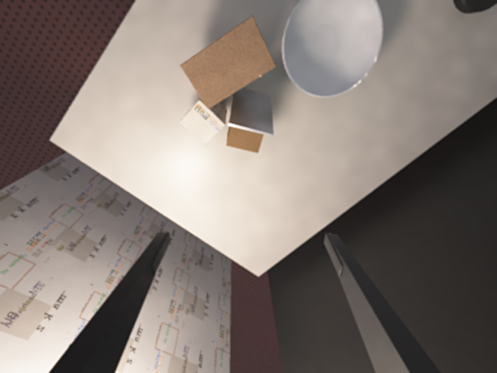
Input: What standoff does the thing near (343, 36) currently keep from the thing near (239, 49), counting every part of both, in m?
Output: 0.030
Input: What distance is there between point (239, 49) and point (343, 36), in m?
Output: 0.260
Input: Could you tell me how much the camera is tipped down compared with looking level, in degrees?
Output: 61
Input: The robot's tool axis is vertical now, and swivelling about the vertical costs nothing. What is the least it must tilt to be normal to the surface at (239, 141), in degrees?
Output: 0
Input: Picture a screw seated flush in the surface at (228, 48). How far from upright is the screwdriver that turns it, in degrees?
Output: 0
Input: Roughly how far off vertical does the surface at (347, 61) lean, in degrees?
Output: 52
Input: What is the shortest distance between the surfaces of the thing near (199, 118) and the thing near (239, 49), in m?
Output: 0.010
